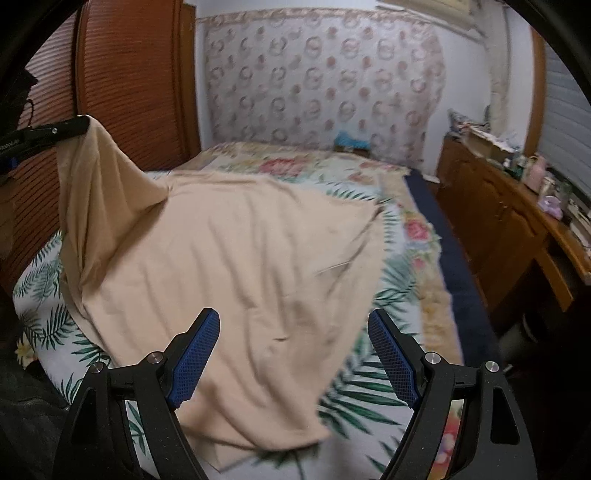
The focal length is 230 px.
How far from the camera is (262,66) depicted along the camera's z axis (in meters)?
1.596

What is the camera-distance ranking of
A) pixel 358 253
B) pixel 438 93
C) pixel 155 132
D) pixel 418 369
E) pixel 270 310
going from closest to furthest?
pixel 418 369 < pixel 270 310 < pixel 358 253 < pixel 155 132 < pixel 438 93

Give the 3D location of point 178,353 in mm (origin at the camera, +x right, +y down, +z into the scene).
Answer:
(-47, 42, 79)

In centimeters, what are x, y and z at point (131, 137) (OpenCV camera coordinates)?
(-81.6, -57.4, 82.9)

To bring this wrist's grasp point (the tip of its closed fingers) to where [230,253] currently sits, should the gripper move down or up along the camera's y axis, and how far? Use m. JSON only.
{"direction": "up", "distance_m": 0.035}

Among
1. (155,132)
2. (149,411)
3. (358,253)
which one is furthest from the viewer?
(155,132)

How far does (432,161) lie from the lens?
5.956 ft

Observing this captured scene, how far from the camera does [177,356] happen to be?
76mm

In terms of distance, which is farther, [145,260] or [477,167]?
[477,167]

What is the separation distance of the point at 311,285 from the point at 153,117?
1.302m

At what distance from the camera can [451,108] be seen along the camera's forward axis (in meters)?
1.423

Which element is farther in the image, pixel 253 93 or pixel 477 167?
pixel 253 93

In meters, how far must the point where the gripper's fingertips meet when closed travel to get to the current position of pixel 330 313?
0.094

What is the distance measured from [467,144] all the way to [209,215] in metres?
2.054

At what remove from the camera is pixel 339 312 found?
8.49 inches

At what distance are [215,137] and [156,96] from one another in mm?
1358

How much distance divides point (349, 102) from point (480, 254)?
5.317 feet

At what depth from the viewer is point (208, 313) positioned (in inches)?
4.39

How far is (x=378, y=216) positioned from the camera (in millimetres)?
347

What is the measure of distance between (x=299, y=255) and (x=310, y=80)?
205.0 centimetres

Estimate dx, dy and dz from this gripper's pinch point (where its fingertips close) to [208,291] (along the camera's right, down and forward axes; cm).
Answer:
(-9.1, 0.6, 9.7)

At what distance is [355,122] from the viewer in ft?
5.907

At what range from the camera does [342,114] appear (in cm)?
178.0

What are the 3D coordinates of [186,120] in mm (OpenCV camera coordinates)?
(-707, -863, 1209)

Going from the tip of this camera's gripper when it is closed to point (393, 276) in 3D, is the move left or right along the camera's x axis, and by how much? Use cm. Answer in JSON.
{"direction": "right", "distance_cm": 12.1}

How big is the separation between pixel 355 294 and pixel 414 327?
3.13 inches

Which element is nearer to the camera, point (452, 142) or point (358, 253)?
point (358, 253)
